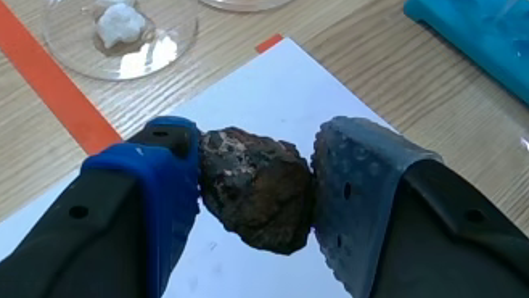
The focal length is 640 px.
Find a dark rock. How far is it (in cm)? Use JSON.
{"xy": [256, 179], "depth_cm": 13.9}
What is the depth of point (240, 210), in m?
0.14
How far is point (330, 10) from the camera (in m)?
0.39
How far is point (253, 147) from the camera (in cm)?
14.4
